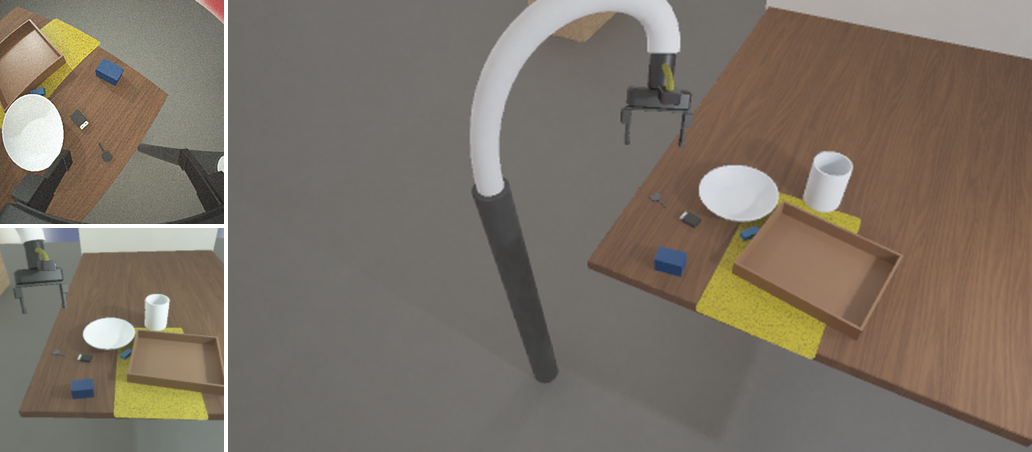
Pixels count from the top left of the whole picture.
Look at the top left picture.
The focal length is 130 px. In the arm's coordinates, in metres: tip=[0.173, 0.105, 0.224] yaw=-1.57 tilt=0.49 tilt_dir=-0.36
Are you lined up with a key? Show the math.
Key: pixel (105, 155)
Going straight down, the gripper lands at: (110, 145)
Error right in the picture: about -0.012 m
Error up in the picture: about -0.024 m
Picture right, in the arm's axes = (cos(yaw), sin(yaw)) = (cos(-1.57), sin(-1.57)) = (0.001, -1.000)
Picture up, in the arm's axes = (-sin(yaw), cos(yaw)) = (1.000, 0.001)
Move = error right * picture right + error up * picture up = -0.012 * (0.001, -1.000) + (-0.024) * (1.000, 0.001) = (-0.024, 0.012) m
New position = tip + move = (0.173, 0.105) + (-0.024, 0.012) = (0.149, 0.117) m
Distance to move = sqrt((-0.024)^2 + 0.012^2) = 0.027 m
Lined up (within 0.02 m)? 0.027 >= 0.02, so no
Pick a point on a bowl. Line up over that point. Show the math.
Bowl: pixel (32, 132)
Going straight down, the gripper lands at: (110, 145)
Error right in the picture: about -0.198 m
Error up in the picture: about 0.019 m
Picture right, in the arm's axes = (cos(yaw), sin(yaw)) = (cos(-1.57), sin(-1.57)) = (0.001, -1.000)
Picture up, in the arm's axes = (-sin(yaw), cos(yaw)) = (1.000, 0.001)
Move = error right * picture right + error up * picture up = -0.198 * (0.001, -1.000) + 0.019 * (1.000, 0.001) = (0.019, 0.198) m
New position = tip + move = (0.173, 0.105) + (0.019, 0.198) = (0.192, 0.303) m
Distance to move = sqrt(0.019^2 + 0.198^2) = 0.199 m
Already lined up (within 0.02 m)? 0.199 >= 0.02, so no
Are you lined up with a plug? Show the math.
Plug: pixel (79, 119)
Going straight down, the gripper lands at: (110, 145)
Error right in the picture: about -0.073 m
Error up in the picture: about 0.057 m
Picture right, in the arm's axes = (cos(yaw), sin(yaw)) = (cos(-1.57), sin(-1.57)) = (0.001, -1.000)
Picture up, in the arm's axes = (-sin(yaw), cos(yaw)) = (1.000, 0.001)
Move = error right * picture right + error up * picture up = -0.073 * (0.001, -1.000) + 0.057 * (1.000, 0.001) = (0.057, 0.073) m
New position = tip + move = (0.173, 0.105) + (0.057, 0.073) = (0.230, 0.178) m
Distance to move = sqrt(0.057^2 + 0.073^2) = 0.093 m
Lined up (within 0.02 m)? 0.093 >= 0.02, so no
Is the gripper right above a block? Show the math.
Block: pixel (109, 71)
Going straight down, the gripper lands at: (110, 145)
Error right in the picture: about -0.008 m
Error up in the picture: about 0.169 m
Picture right, in the arm's axes = (cos(yaw), sin(yaw)) = (cos(-1.57), sin(-1.57)) = (0.001, -1.000)
Picture up, in the arm's axes = (-sin(yaw), cos(yaw)) = (1.000, 0.001)
Move = error right * picture right + error up * picture up = -0.008 * (0.001, -1.000) + 0.169 * (1.000, 0.001) = (0.169, 0.008) m
New position = tip + move = (0.173, 0.105) + (0.169, 0.008) = (0.342, 0.113) m
Distance to move = sqrt(0.169^2 + 0.008^2) = 0.169 m
Lined up (within 0.02 m)? 0.169 >= 0.02, so no
